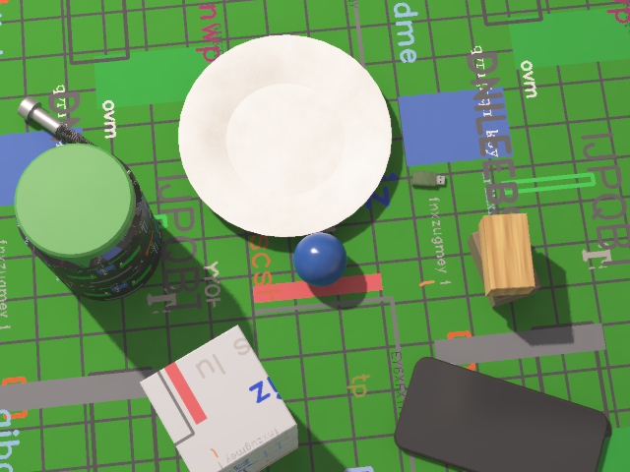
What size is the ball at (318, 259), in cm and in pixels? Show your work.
Real size ≈ 4.1 cm
Edge pixels: (293, 259), (346, 259)
Size in pixels = 346 - 293 = 53 px
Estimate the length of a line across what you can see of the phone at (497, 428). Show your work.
Real size ≈ 15.6 cm
Edge pixels: (404, 399), (599, 461)
Size in pixels = sqrt((599 - 404)^2 + (461 - 399)^2) = 205 px
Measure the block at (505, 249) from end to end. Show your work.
Real size ≈ 6.1 cm
Edge pixels: (502, 214), (510, 294)
Size in pixels = sqrt((510 - 502)^2 + (294 - 214)^2) = 80 px
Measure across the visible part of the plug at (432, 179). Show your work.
Real size ≈ 2.6 cm
Edge pixels: (412, 179), (444, 179)
Size in pixels = 444 - 412 = 32 px
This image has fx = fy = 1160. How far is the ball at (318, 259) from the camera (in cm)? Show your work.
Depth = focal length * real size / size in pixels = 1160 * 4.1 / 53 = 89.7 cm
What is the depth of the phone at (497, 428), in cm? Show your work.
Depth = focal length * real size / size in pixels = 1160 * 15.6 / 205 = 88.3 cm
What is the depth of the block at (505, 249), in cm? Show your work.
Depth = focal length * real size / size in pixels = 1160 * 6.1 / 80 = 88.5 cm
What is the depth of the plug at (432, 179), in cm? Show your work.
Depth = focal length * real size / size in pixels = 1160 * 2.6 / 32 = 94.2 cm
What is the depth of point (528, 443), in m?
0.897
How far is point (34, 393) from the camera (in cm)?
91.0
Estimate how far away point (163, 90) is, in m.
0.974
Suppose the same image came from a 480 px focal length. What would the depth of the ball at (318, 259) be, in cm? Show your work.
Depth = focal length * real size / size in pixels = 480 * 4.1 / 53 = 37.1 cm
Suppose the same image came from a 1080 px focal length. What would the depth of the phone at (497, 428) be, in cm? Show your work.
Depth = focal length * real size / size in pixels = 1080 * 15.6 / 205 = 82.2 cm
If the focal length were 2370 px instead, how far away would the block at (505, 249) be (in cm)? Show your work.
Depth = focal length * real size / size in pixels = 2370 * 6.1 / 80 = 180.7 cm
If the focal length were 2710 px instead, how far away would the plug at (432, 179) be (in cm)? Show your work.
Depth = focal length * real size / size in pixels = 2710 * 2.6 / 32 = 220.2 cm
